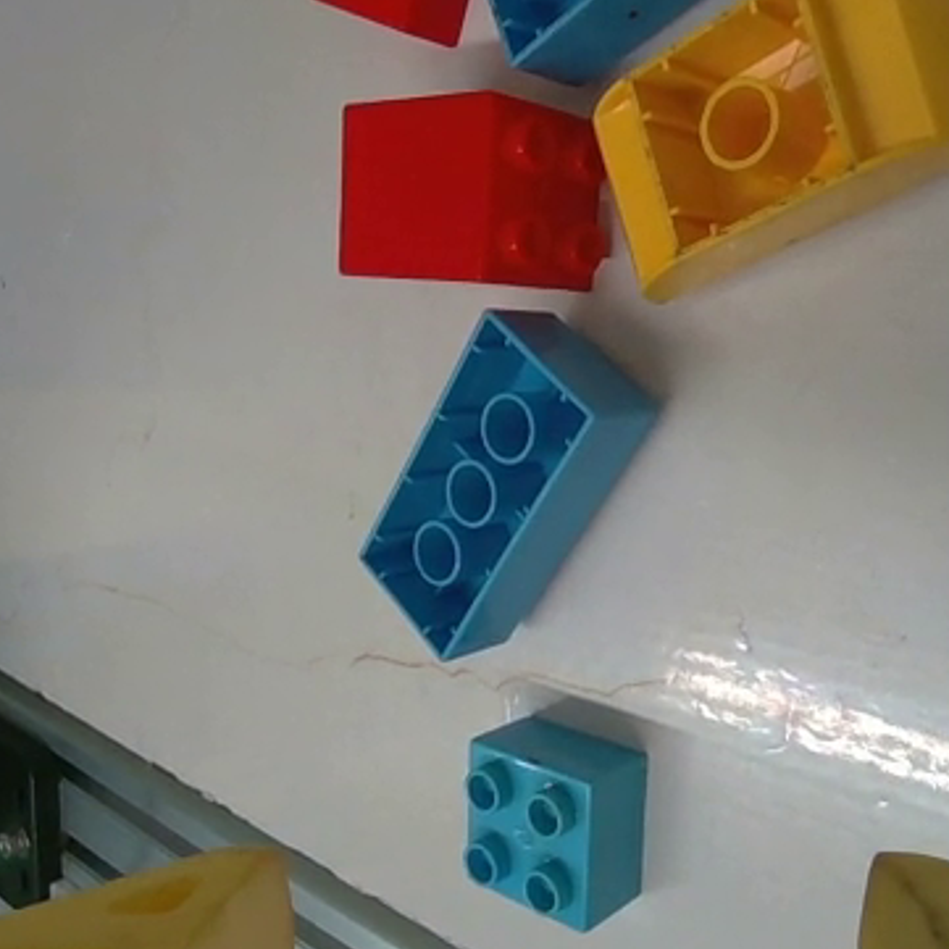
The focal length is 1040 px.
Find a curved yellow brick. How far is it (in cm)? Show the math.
Position in the image: (800, 111)
Edges: (744, 0), (844, 220)
Size in the image = sqrt((844 - 744)**2 + (220 - 0)**2) = 242 px
Physical size ~ 3.5 cm
Depth = focal length * physical size / size in the image = 1040 * 3.5 / 242 = 15.0 cm
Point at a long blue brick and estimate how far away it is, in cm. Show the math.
Position in the image: (511, 479)
Edges: (408, 620), (588, 339)
Size in the image = sqrt((588 - 408)**2 + (620 - 339)**2) = 334 px
Physical size ~ 6.7 cm
Depth = focal length * physical size / size in the image = 1040 * 6.7 / 334 = 20.9 cm
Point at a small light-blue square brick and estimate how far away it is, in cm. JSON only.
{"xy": [558, 813], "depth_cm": 19.4}
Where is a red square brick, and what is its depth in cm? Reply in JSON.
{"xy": [471, 190], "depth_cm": 17.6}
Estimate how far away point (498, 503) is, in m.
0.195
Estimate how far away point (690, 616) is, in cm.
19.6
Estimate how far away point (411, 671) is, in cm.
24.9
